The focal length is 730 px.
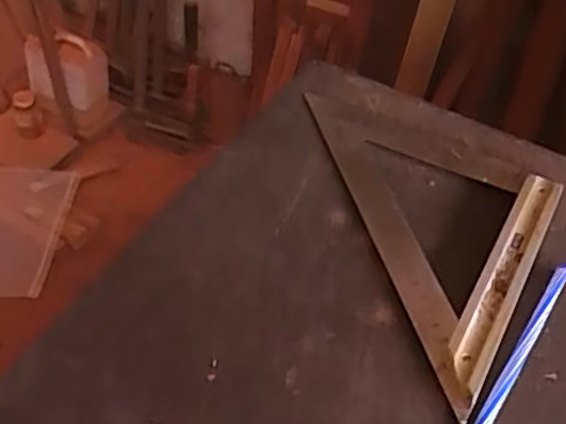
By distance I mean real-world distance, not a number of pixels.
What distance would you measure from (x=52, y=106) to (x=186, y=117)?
0.268 meters

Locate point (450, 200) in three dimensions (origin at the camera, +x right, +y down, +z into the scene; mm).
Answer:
(106, -7, 459)

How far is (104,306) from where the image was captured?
400 mm

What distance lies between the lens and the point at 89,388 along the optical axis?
1.229ft

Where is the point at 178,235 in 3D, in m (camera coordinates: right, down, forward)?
(-0.061, 0.014, 0.438)

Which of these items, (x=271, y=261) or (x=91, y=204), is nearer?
(x=271, y=261)

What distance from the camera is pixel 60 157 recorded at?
5.096 feet

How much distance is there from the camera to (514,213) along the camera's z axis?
1.457 ft

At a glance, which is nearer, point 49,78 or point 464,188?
point 464,188

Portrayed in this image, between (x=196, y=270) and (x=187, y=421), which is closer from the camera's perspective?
(x=187, y=421)

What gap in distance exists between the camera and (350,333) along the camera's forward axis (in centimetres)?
39.8

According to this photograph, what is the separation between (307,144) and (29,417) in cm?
23.6

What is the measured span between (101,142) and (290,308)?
122.3cm

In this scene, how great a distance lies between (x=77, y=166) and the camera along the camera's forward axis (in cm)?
155.4

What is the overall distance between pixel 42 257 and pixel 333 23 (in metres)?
0.682

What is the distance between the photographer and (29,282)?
1.359m

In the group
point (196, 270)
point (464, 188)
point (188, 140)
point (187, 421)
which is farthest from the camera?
point (188, 140)

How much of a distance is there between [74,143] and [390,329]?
1.268 m

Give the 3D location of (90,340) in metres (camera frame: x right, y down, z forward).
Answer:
(-0.098, 0.066, 0.387)

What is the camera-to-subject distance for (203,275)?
16.43 inches

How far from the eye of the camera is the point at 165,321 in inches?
15.58

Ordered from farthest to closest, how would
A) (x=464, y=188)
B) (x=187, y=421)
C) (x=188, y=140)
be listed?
1. (x=188, y=140)
2. (x=464, y=188)
3. (x=187, y=421)

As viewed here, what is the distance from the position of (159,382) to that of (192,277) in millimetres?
65
